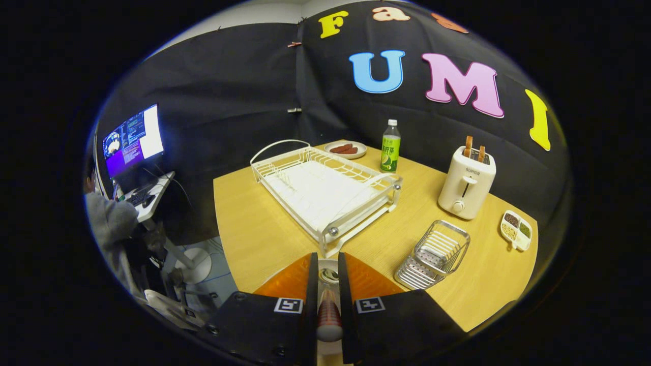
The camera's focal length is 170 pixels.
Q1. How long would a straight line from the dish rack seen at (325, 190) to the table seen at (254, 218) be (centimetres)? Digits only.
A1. 21.1

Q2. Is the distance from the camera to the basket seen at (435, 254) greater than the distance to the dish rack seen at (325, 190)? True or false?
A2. False

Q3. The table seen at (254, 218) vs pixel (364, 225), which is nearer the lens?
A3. pixel (364, 225)

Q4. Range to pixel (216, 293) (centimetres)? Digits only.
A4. 58.4

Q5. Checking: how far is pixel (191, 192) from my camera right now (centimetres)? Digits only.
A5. 80.4

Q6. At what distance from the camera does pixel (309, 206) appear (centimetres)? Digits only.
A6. 41.0

